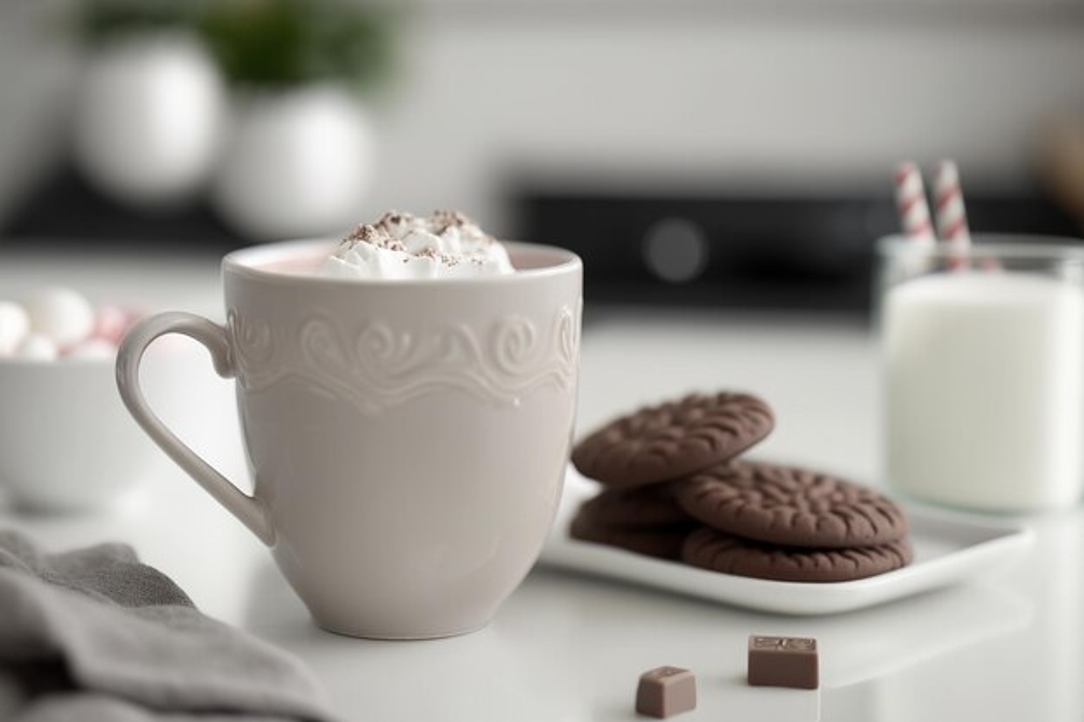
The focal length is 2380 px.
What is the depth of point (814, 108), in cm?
181.0
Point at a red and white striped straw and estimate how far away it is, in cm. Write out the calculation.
Position in the image: (951, 210)
Endpoints: (942, 161), (958, 264)
Span in pixels = sqrt((958 - 942)^2 + (264 - 161)^2) = 104 px
Physical span: about 3.4 cm
Depth = focal length * physical span / span in pixels = 2380 * 3.4 / 104 = 77.8 cm
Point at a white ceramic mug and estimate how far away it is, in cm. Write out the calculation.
Position in the image: (390, 428)
Endpoints: (161, 314), (553, 515)
Span in pixels = sqrt((553 - 161)^2 + (515 - 314)^2) = 441 px
Physical span: about 11.2 cm
Depth = focal length * physical span / span in pixels = 2380 * 11.2 / 441 = 60.4 cm
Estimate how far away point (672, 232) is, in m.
1.703
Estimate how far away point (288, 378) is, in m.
0.602
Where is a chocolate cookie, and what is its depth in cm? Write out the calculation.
Position in the image: (790, 558)
Endpoints: (681, 553), (908, 563)
Span in pixels = sqrt((908 - 681)^2 + (563 - 553)^2) = 227 px
Physical span: about 6.1 cm
Depth = focal length * physical span / span in pixels = 2380 * 6.1 / 227 = 64.0 cm
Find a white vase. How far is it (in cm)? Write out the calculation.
Position in the image: (149, 118)
Endpoints: (135, 205), (163, 33)
Span in pixels = sqrt((163 - 135)^2 + (205 - 33)^2) = 174 px
Physical span: about 13.0 cm
Depth = focal length * physical span / span in pixels = 2380 * 13.0 / 174 = 177.8 cm
